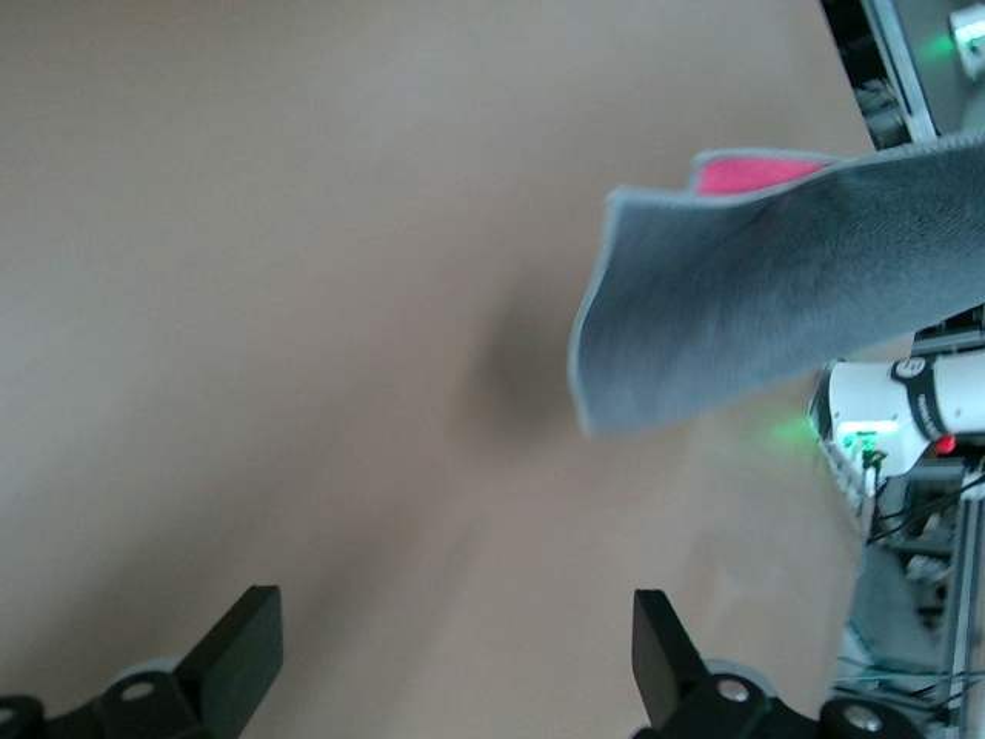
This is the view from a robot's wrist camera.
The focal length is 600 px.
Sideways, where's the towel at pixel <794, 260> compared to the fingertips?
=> Right 6.2 inches.
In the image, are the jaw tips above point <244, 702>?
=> Yes.
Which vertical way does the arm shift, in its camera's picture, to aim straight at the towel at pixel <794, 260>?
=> Up.
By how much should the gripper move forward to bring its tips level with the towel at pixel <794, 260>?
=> ~5.5 inches.
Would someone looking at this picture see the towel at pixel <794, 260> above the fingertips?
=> Yes.
